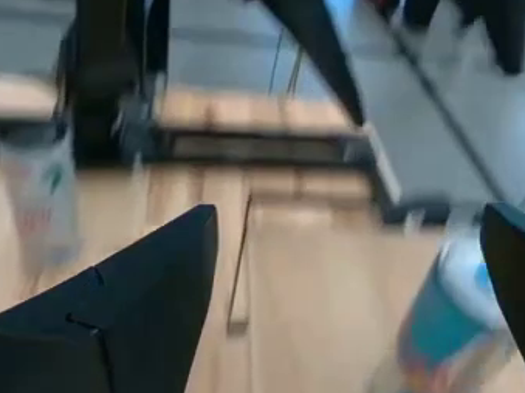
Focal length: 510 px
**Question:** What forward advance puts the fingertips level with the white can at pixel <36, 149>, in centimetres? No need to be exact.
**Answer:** Around 29 centimetres.

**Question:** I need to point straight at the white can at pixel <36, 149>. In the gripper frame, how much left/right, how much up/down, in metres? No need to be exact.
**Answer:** Left by 0.24 metres; down by 0.10 metres.

